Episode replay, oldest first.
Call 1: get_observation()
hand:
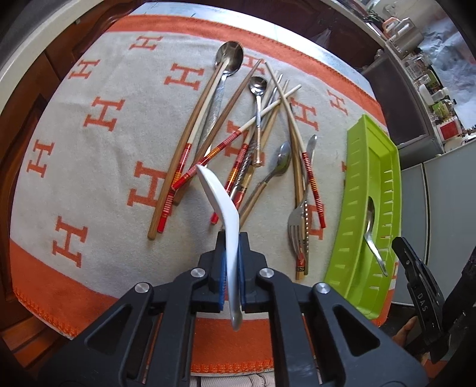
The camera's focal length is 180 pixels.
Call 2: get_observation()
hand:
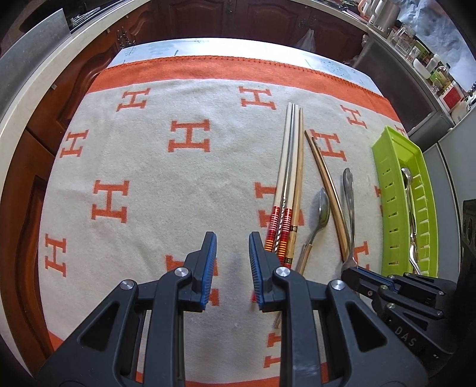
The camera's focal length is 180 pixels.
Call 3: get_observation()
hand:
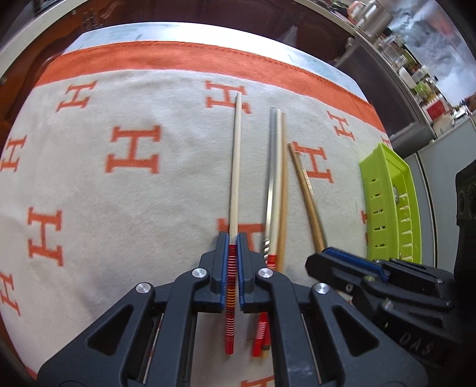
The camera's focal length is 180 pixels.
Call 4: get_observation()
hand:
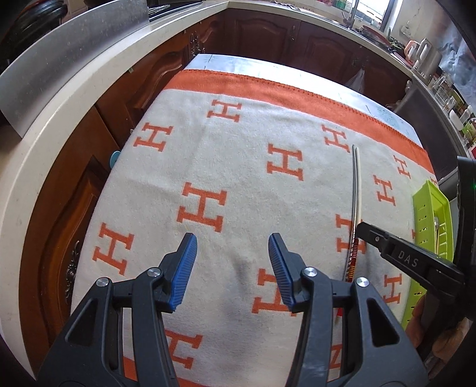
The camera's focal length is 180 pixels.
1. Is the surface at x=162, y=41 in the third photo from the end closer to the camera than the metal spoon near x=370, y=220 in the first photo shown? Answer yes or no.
No
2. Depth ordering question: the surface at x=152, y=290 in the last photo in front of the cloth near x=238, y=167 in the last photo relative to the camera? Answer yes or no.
Yes
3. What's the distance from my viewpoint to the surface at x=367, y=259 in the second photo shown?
0.161 meters
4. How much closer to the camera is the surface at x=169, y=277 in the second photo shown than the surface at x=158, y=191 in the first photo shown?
0.091 meters
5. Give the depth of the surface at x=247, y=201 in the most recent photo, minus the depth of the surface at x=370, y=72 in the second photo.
-0.426 meters
